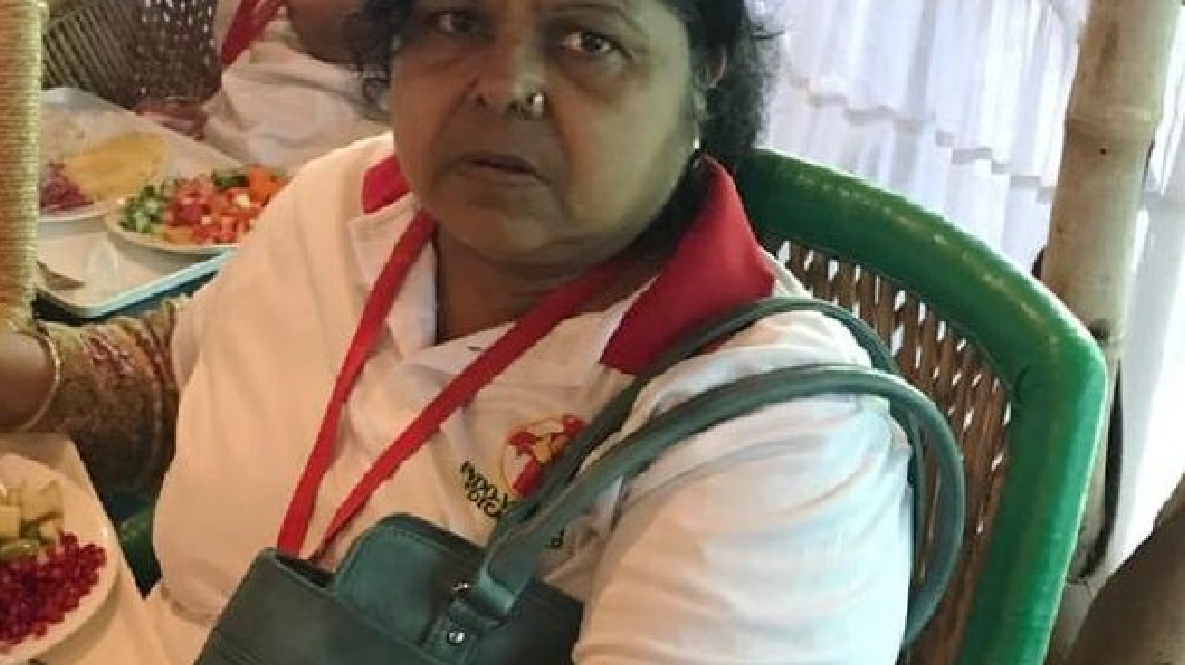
farther from lens, the surface at (288, 83) or the red lanyard at (434, 406):
The surface at (288, 83).
depth to the surface at (309, 64):
7.8 feet.
farther from viewpoint the surface at (683, 576) vs the surface at (1139, 630):
The surface at (1139, 630).
